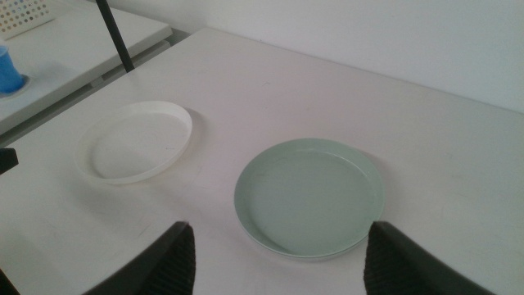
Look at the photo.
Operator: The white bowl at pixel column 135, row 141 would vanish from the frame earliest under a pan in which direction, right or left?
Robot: right
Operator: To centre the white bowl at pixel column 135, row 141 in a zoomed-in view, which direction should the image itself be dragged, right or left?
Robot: right
